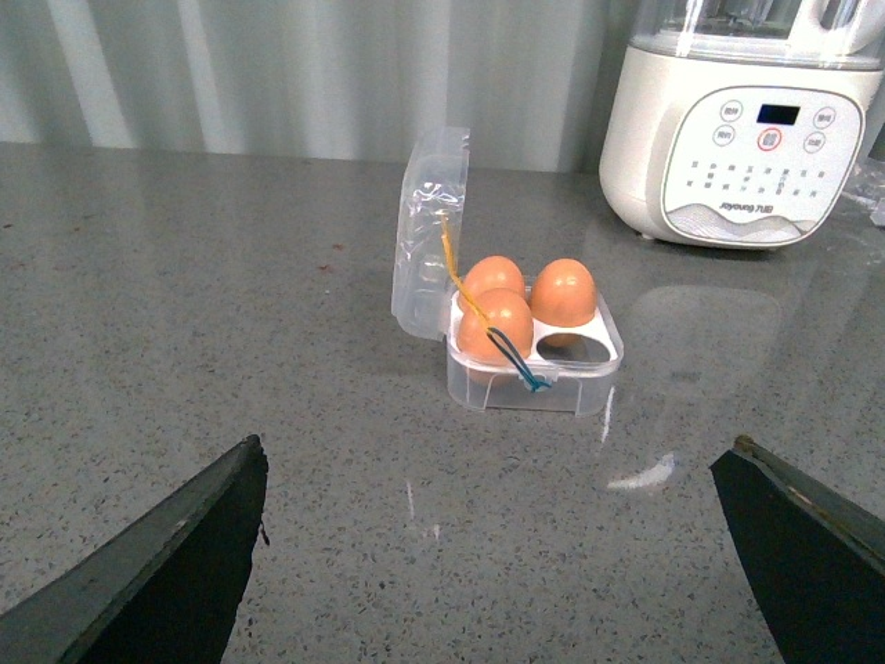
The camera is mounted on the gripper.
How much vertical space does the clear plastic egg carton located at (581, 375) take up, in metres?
about 0.036 meters
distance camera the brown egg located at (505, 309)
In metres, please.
about 0.294 meters
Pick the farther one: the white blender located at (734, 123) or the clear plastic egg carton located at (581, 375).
the white blender
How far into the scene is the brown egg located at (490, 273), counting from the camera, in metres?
about 0.332 meters
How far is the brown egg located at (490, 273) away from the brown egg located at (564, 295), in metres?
about 0.046 meters
